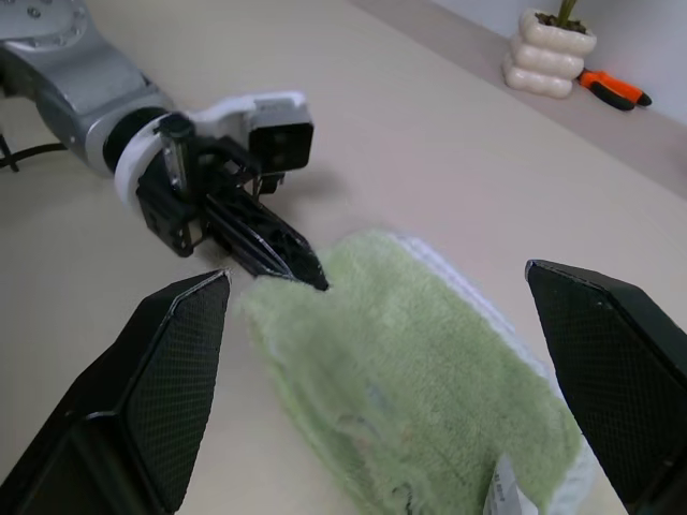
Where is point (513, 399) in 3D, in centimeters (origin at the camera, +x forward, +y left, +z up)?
(22.5, -9.4, -7.7)

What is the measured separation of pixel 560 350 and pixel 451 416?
0.457 ft

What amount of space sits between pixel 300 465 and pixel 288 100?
0.651 ft

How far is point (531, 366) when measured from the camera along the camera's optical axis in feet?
0.788

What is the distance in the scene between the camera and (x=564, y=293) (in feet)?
0.287

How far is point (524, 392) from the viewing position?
0.749ft

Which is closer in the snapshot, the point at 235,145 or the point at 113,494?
the point at 113,494

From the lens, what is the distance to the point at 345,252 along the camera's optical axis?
27.1 cm

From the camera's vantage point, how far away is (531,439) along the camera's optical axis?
0.691 ft

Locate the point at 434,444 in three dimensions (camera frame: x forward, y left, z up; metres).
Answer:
(0.202, -0.046, -0.091)

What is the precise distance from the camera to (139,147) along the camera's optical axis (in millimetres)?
208

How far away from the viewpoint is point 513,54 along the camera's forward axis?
53.0 cm

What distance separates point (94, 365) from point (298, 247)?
0.510ft

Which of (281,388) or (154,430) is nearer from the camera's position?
(154,430)

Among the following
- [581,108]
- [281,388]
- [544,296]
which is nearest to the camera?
[544,296]

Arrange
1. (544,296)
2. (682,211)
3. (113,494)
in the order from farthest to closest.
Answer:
(682,211) > (544,296) > (113,494)

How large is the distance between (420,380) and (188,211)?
14.8 centimetres

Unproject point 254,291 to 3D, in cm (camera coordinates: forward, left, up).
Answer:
(21.4, 4.2, -1.8)

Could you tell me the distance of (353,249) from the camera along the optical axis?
27.3 cm

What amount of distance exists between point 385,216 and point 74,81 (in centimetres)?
21.1

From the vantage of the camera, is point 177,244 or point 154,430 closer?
point 154,430

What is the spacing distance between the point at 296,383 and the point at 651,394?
0.164 meters

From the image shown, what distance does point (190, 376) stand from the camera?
76mm
